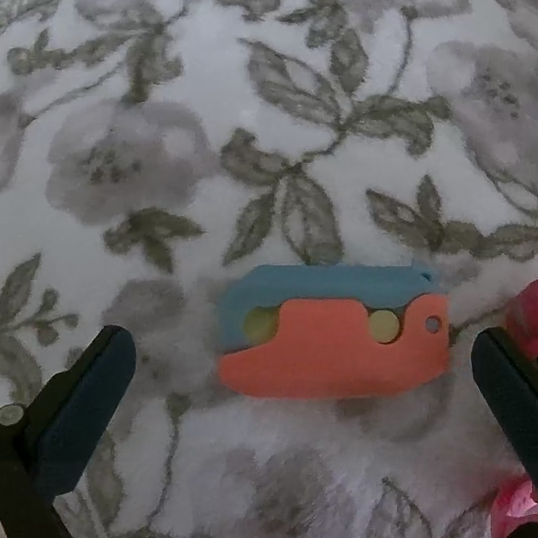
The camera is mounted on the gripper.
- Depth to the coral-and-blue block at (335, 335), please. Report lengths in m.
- 0.114m
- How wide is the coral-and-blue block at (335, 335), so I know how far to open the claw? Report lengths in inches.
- 1.6in
